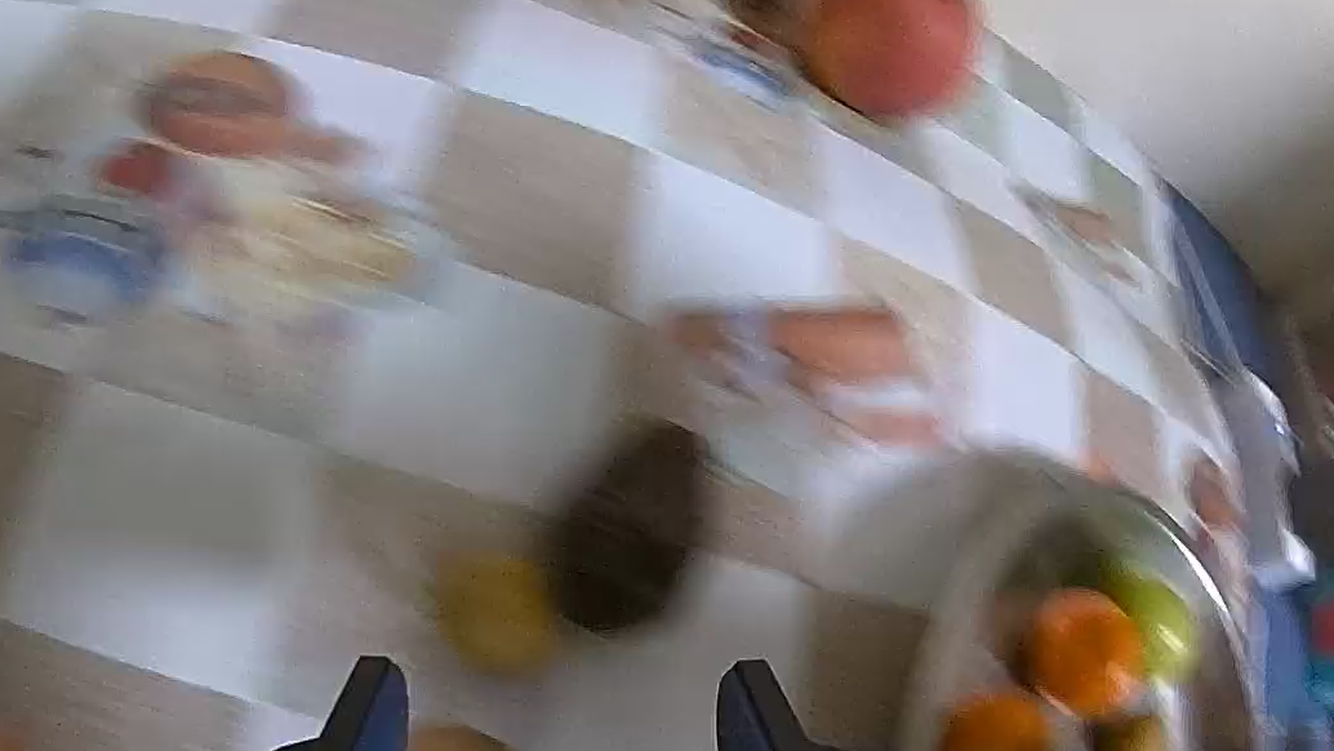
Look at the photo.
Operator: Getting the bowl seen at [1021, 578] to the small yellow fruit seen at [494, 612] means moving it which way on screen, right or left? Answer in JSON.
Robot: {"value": "left"}
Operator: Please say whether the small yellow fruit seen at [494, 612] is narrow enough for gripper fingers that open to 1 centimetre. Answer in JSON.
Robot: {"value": false}
